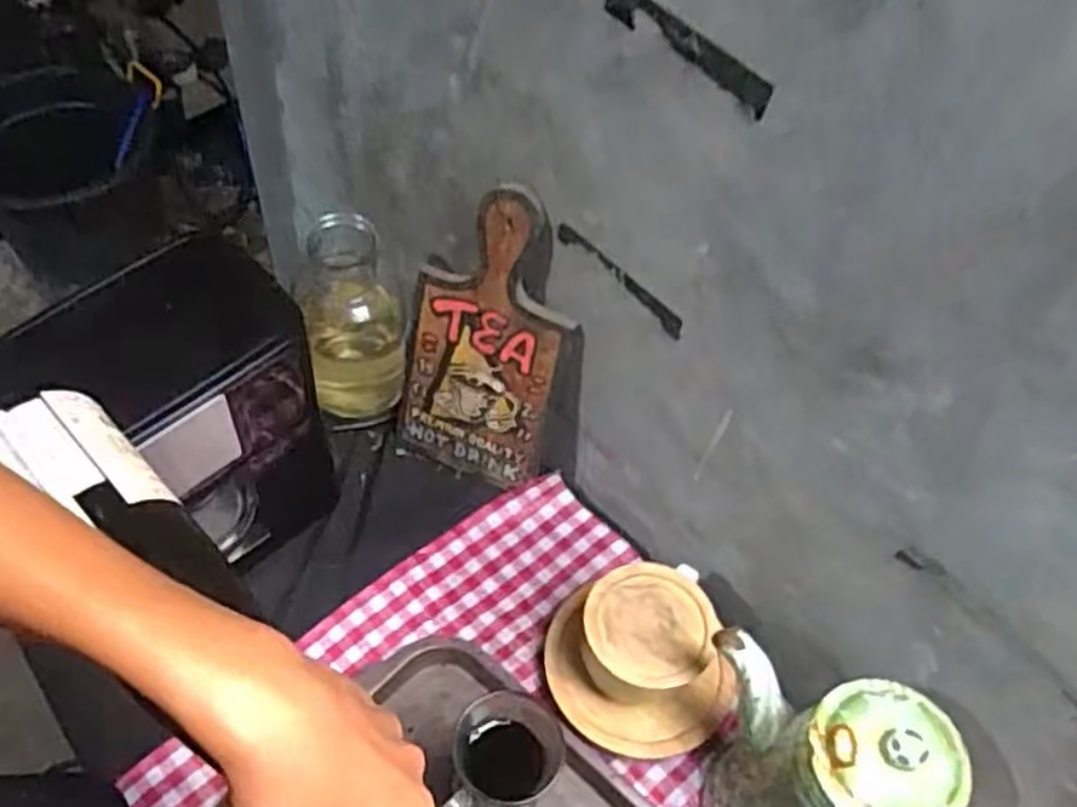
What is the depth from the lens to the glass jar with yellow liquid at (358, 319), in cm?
82.6
